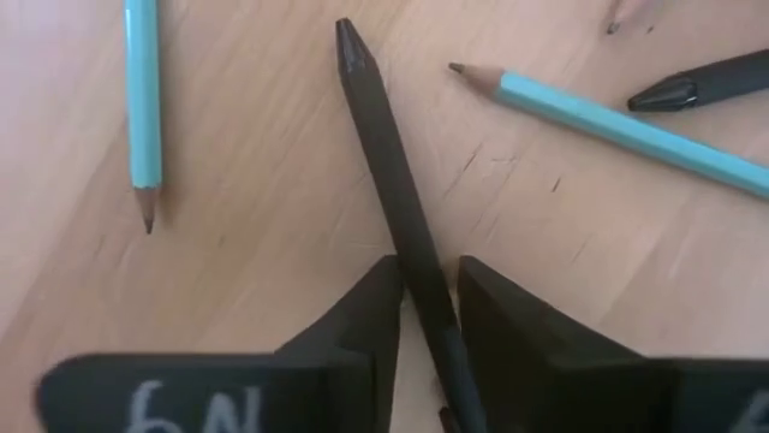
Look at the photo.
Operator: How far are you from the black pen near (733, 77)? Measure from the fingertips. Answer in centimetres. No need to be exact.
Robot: 8 centimeters in a straight line.
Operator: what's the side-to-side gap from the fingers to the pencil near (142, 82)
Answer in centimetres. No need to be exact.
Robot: Approximately 6 centimeters left.
